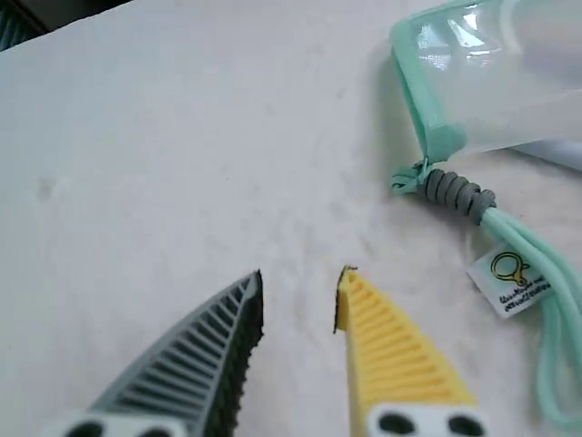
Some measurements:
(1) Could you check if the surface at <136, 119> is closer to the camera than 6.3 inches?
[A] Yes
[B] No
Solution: B
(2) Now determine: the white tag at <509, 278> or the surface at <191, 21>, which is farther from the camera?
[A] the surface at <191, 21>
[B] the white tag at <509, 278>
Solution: A
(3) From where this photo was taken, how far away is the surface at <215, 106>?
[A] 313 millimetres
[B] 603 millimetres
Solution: A
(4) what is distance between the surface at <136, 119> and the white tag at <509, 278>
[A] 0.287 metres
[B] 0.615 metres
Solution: A
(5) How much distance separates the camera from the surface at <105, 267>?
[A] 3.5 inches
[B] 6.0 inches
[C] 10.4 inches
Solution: C
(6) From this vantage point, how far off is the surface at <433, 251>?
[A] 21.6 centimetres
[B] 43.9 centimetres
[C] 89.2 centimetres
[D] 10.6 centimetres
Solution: A
